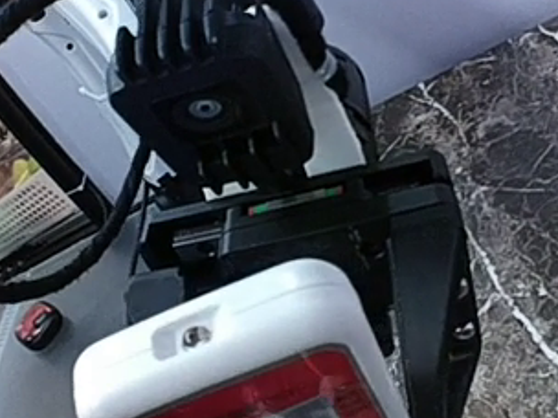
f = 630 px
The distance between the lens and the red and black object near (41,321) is seventy-two centimetres.
